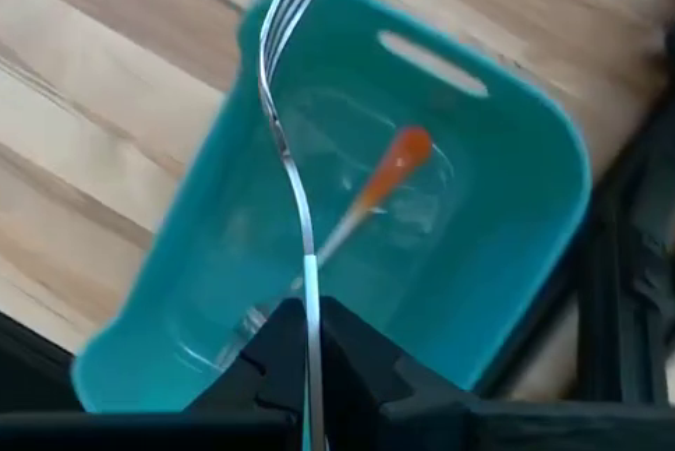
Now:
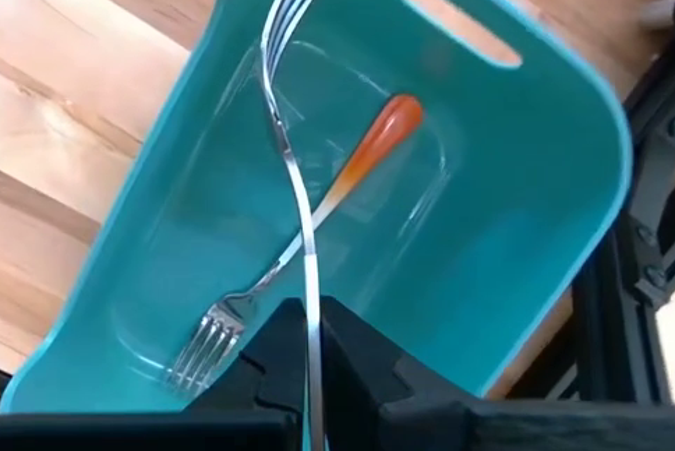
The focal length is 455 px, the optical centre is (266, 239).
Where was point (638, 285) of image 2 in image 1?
[637, 288]
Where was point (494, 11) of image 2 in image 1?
[452, 53]
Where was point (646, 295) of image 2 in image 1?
[649, 298]
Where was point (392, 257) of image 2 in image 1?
[412, 270]
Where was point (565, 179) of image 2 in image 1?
[546, 190]
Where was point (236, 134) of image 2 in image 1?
[271, 163]
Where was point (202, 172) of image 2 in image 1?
[243, 195]
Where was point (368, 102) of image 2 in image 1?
[382, 133]
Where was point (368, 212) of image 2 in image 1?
[388, 229]
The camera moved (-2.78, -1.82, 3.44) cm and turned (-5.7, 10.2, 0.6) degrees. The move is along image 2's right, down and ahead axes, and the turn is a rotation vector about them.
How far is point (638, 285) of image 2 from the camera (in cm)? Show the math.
Same point in image 1: (637, 288)
Lens distortion: small
Without the rotation = (637, 288) rotated by (5.7, -10.2, -0.6) degrees = (517, 236)
Parallax in x = 517 - 638 = -121 px
Pixels from centre = 517 - 266 = 251 px
Depth = (focal length * move right - pixels from centre * move ahead) / parallax = (455 * (-2.78) - 251 * 3.44) / (-121) = (-1264.9 - 863.44) / (-121) = -2128.34 / (-121) = 17.6 cm
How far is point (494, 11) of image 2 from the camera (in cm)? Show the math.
Same point in image 1: (452, 53)
Lens distortion: small
Without the rotation = (452, 53) rotated by (5.7, -10.2, -0.6) degrees = (367, 8)
Parallax in x = 367 - 494 = -127 px
Pixels from centre = 367 - 266 = 101 px
Depth = (focal length * move right - pixels from centre * move ahead) / parallax = (455 * (-2.78) - 101 * 3.44) / (-127) = (-1264.9 - 347.44) / (-127) = -1612.34 / (-127) = 12.7 cm
